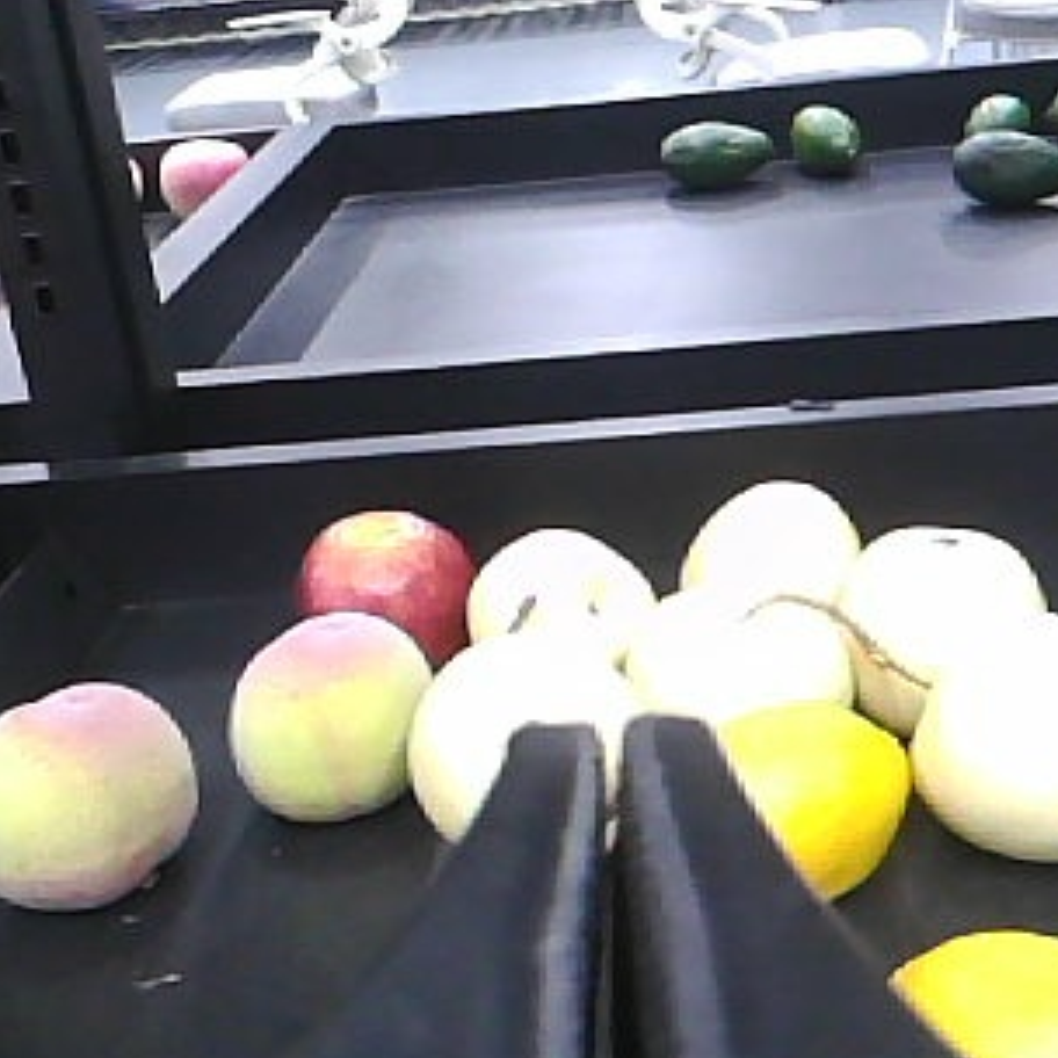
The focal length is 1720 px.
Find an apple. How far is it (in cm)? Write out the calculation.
Position in the image: (321, 704)
Edges: (301, 821), (347, 610)
Apparent size = sqrt((347 - 301)**2 + (821 - 610)**2) = 216 px
True size ~ 8.0 cm
Distance = focal length * true size / apparent size = 1720 * 8.0 / 216 = 63.7 cm
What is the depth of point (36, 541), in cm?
83.5
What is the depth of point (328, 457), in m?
0.81
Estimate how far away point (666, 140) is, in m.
1.50
